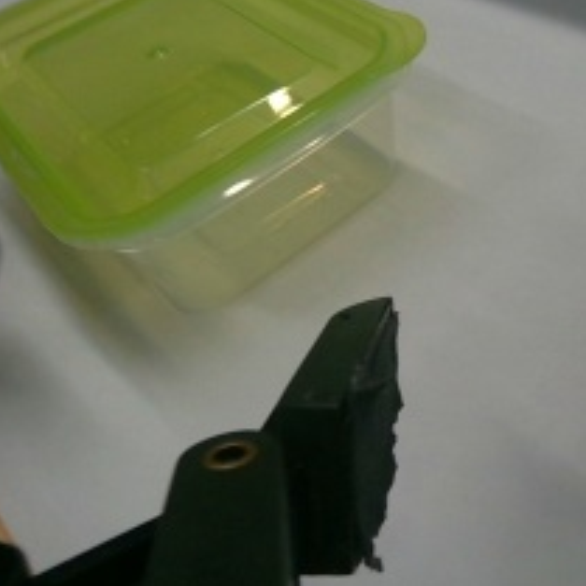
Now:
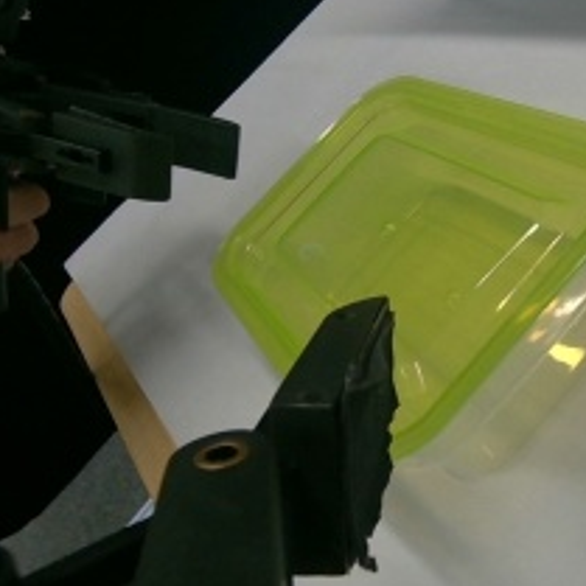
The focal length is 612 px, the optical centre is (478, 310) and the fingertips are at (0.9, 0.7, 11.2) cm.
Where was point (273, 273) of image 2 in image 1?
[20, 83]
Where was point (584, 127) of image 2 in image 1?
[366, 6]
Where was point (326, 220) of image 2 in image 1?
[95, 42]
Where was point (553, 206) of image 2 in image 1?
[315, 63]
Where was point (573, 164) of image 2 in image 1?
[345, 34]
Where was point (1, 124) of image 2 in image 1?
out of view
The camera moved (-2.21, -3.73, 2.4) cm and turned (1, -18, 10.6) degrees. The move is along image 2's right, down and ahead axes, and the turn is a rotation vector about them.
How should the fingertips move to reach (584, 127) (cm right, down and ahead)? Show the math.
In image 1: (366, 6)
Lens distortion: small
Without the rotation = (366, 6) rotated by (-1, 18, -10.6) degrees = (507, 33)
Disparity in y = 33 - 127 = -94 px
Pixels from centre = 33 - 310 = -277 px
Depth = (focal length * move down - pixels from centre * move ahead) / disparity = (612 * (-3.73) - (-277) * 2.4) / (-94) = (-2282.76 - (-664.8)) / (-94) = -1617.96 / (-94) = 17.2 cm
Right of the camera = (x - centre x) * depth / focal length = (584 - 478) * 17.2 / 612 = 3.0 cm
Down from the camera = (y - centre y) * depth / focal length = (127 - 310) * 17.2 / 612 = -5.1 cm
From the fingertips = (right, down, depth) - fingertips = (3.0, -5.1, 17.2) - (0.9, 0.7, 11.2) = (2.1, -5.8, 6.0) cm
Is that point where the fingertips would close? no
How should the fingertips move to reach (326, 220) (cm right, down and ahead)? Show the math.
In image 1: (95, 42)
Lens distortion: small
Without the rotation = (95, 42) rotated by (-1, 18, -10.6) degrees = (292, 138)
Disparity in y = 138 - 220 = -82 px
Pixels from centre = 138 - 310 = -172 px
Depth = (focal length * move down - pixels from centre * move ahead) / disparity = (612 * (-3.73) - (-172) * 2.4) / (-82) = (-2282.76 - (-412.8)) / (-82) = -1869.96 / (-82) = 22.8 cm
Right of the camera = (x - centre x) * depth / focal length = (326 - 478) * 22.8 / 612 = -5.7 cm
Down from the camera = (y - centre y) * depth / focal length = (220 - 310) * 22.8 / 612 = -3.4 cm
From the fingertips = (right, down, depth) - fingertips = (-5.7, -3.4, 22.8) - (0.9, 0.7, 11.2) = (-6.6, -4.1, 11.6) cm
Is that point where the fingertips would close? no
